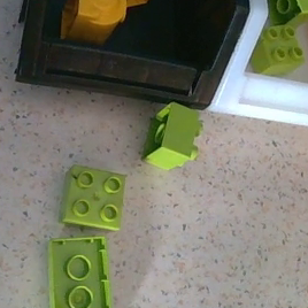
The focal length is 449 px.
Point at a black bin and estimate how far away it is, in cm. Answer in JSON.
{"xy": [128, 71], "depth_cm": 26.0}
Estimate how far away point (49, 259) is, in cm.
23.8
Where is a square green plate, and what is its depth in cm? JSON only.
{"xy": [94, 198], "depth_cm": 24.9}
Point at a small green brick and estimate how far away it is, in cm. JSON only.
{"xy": [174, 135], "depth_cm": 26.3}
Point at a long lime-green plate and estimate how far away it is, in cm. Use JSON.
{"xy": [80, 301], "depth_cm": 23.8}
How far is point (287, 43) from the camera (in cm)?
32.9
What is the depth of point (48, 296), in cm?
24.3
